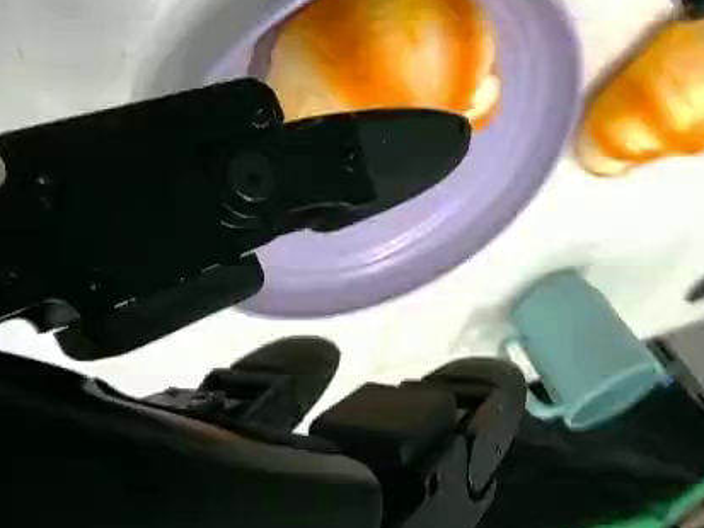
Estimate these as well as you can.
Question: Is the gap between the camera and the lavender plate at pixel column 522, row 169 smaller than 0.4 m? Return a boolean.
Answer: true

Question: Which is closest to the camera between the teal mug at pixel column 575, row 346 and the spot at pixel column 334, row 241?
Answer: spot at pixel column 334, row 241

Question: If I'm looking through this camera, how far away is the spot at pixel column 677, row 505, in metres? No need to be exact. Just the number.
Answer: 0.92

